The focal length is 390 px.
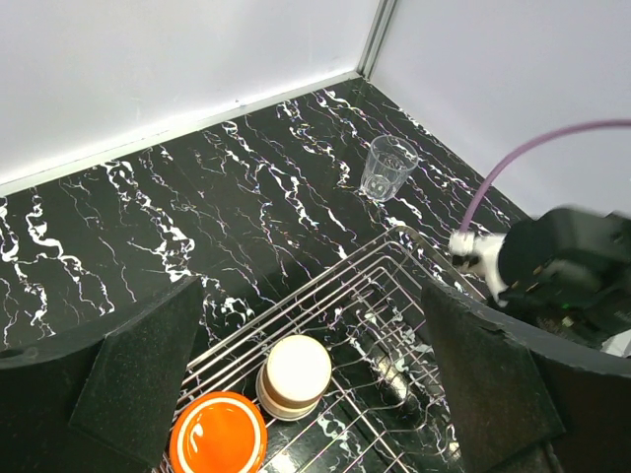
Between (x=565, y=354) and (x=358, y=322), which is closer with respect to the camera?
(x=565, y=354)

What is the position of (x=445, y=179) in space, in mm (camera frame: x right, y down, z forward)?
(254, -120, 759)

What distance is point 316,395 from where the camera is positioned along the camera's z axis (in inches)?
14.63

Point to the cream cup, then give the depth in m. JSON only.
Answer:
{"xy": [295, 376], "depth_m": 0.373}

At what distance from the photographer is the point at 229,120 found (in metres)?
0.725

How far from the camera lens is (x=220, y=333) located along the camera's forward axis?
496 mm

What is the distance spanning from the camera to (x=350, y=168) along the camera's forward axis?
72.2cm

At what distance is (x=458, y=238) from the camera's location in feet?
1.299

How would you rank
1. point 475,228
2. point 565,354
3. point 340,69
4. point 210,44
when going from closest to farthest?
1. point 565,354
2. point 210,44
3. point 475,228
4. point 340,69

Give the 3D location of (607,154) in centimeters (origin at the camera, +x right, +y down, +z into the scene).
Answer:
(49.8, -14.7, 65.1)

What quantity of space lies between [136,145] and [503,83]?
2.228 feet

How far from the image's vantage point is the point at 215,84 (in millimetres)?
689

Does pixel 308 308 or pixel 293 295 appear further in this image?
pixel 308 308

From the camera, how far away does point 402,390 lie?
504 millimetres

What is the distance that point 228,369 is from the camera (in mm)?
472

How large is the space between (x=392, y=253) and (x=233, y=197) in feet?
0.905

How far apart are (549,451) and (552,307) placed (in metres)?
0.267

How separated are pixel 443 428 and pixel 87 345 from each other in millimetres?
510
